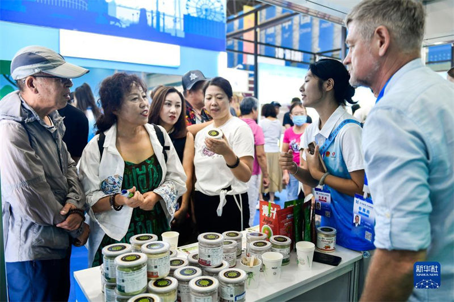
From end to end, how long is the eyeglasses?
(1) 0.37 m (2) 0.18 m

(2) 0.18 m

